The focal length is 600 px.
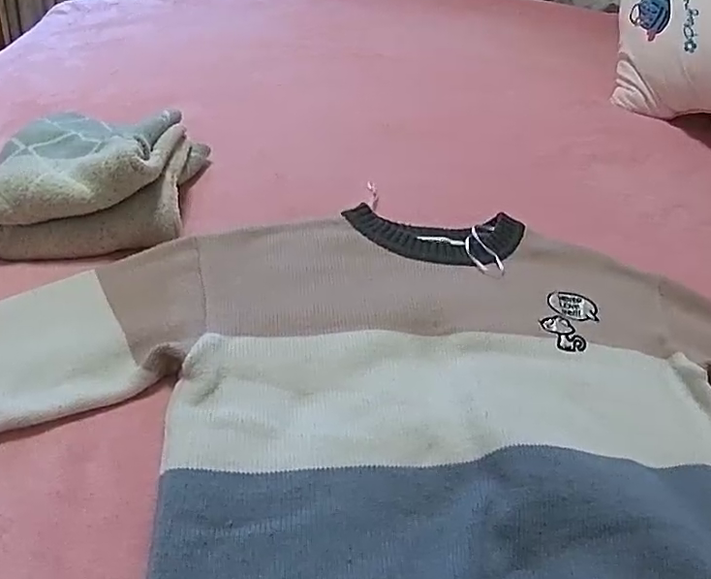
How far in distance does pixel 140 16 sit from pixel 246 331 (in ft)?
3.65

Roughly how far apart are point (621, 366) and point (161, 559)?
38.1cm

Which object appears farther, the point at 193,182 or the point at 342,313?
the point at 193,182

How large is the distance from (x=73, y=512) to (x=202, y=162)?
433 mm

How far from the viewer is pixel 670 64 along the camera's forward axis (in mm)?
911

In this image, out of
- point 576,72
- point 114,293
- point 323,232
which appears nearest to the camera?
point 114,293

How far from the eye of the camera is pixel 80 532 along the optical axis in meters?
0.31

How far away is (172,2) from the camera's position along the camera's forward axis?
1331 mm

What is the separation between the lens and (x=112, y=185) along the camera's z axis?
0.50 m

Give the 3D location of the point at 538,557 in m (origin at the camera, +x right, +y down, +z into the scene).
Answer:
(0.114, 0.157, 0.323)

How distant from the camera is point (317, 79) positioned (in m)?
0.90

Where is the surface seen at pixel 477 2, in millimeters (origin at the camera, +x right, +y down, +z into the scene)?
(329, -799, 1477)

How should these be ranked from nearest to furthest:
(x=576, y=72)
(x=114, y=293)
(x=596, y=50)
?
1. (x=114, y=293)
2. (x=576, y=72)
3. (x=596, y=50)

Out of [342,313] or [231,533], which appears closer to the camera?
[231,533]

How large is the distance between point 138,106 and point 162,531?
0.67m

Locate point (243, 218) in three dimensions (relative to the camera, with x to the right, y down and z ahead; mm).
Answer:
(-109, -73, 586)

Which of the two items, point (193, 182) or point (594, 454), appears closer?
point (594, 454)

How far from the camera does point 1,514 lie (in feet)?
1.01

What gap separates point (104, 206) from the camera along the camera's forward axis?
0.51 m

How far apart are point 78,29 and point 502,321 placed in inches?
46.32

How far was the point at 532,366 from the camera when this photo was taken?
1.462ft

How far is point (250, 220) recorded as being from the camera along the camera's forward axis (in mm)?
584

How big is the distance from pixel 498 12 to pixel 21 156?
127.6 cm
